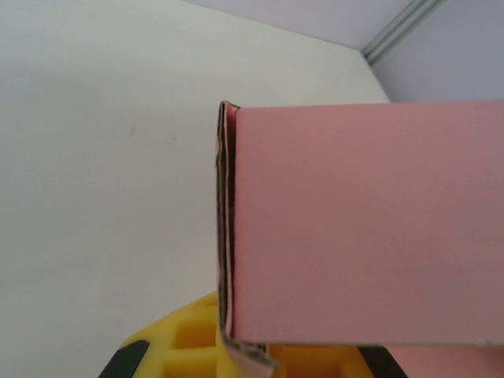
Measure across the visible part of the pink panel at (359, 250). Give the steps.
Real span: about 4.7 cm
Opposite edges: (359, 104), (360, 344)
Span in the image = sqrt((360 - 359)^2 + (344 - 104)^2) = 240 px
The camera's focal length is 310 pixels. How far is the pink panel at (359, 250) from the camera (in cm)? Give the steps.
Distance from the camera = focal length * real span / span in the image = 310 * 4.7 / 240 = 6.1 cm
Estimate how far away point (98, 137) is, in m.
0.274
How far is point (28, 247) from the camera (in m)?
0.209
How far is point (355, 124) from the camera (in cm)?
6.5
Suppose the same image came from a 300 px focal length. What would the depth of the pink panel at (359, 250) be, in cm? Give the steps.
Distance from the camera = focal length * real span / span in the image = 300 * 4.7 / 240 = 5.9 cm
